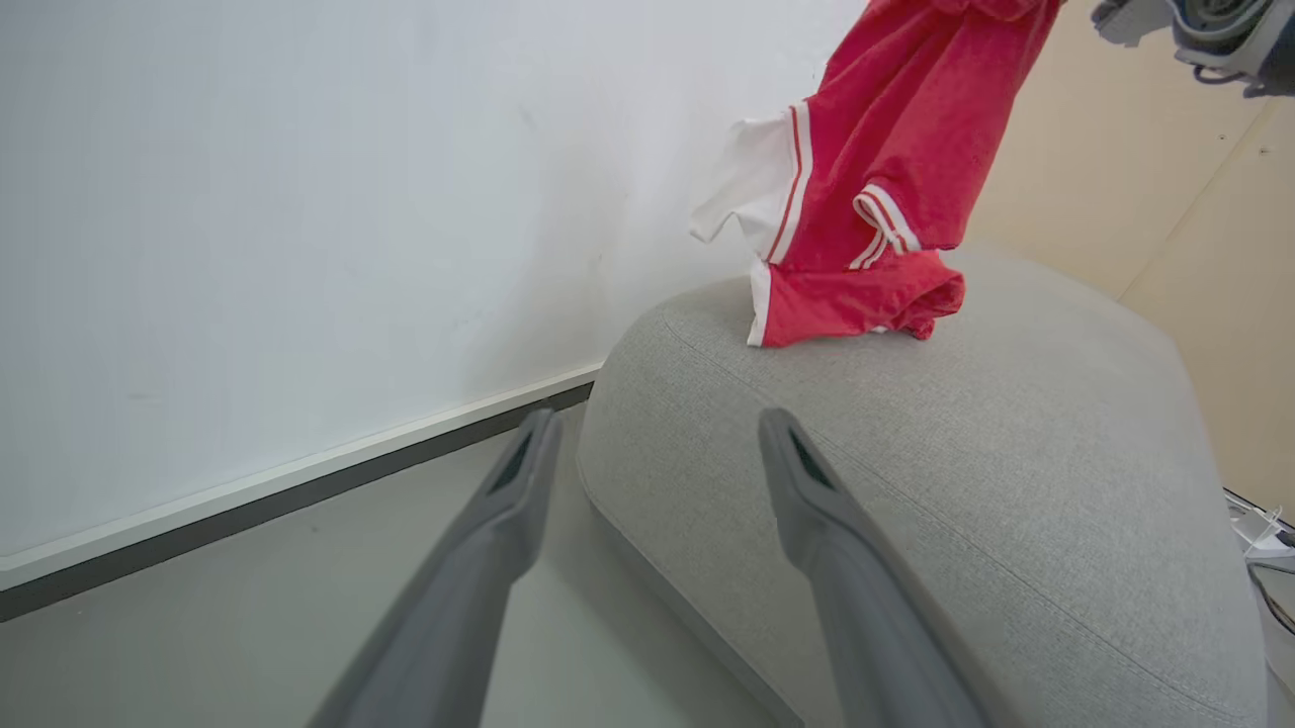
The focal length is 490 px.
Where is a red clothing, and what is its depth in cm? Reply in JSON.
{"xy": [871, 172], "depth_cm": 35.3}
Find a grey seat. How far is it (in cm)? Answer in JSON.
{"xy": [962, 486], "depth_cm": 34.7}
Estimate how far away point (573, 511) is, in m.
0.673
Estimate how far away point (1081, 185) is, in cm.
124.7
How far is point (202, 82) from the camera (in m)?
0.323
